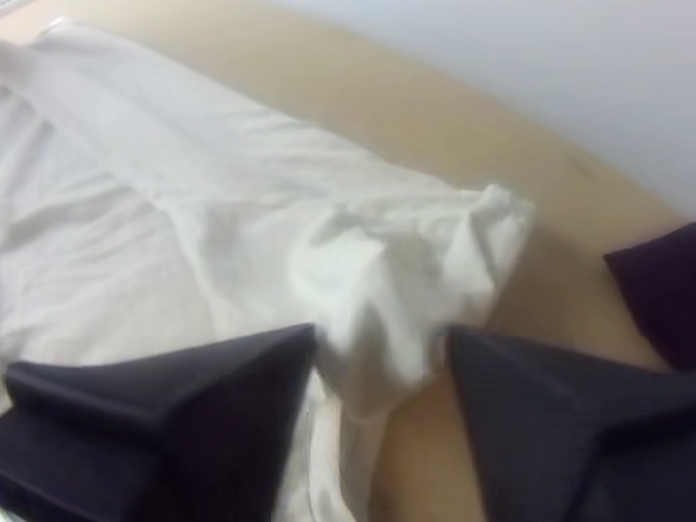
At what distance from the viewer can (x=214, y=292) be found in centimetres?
21.5

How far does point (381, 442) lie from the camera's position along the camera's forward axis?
184mm

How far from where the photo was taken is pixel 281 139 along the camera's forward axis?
29.7 cm

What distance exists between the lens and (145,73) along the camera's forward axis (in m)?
0.332

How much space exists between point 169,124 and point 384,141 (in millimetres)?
175

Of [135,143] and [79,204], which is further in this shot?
[135,143]

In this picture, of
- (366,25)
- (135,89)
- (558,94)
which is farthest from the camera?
(366,25)

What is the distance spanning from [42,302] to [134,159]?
0.126 m

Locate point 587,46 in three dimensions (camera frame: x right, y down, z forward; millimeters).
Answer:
(282, -252, 372)

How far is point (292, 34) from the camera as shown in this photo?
16.18 inches

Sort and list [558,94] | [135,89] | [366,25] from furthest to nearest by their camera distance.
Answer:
[366,25]
[558,94]
[135,89]

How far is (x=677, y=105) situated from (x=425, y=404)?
464mm

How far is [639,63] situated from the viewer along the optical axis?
0.344m

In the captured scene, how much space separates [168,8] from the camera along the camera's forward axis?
0.431 metres

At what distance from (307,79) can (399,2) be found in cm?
23.9

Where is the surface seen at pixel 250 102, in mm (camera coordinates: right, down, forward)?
(-85, -133, 321)

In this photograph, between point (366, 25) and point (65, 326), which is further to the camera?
point (366, 25)

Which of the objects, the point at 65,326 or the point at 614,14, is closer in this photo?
the point at 65,326

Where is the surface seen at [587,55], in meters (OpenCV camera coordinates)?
(0.284, -0.244, 0.379)

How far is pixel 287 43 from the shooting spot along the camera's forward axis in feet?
1.300

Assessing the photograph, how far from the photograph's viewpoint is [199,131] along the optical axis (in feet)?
0.953

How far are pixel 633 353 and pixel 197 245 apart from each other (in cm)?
29.6

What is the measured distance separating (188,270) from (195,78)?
0.699ft
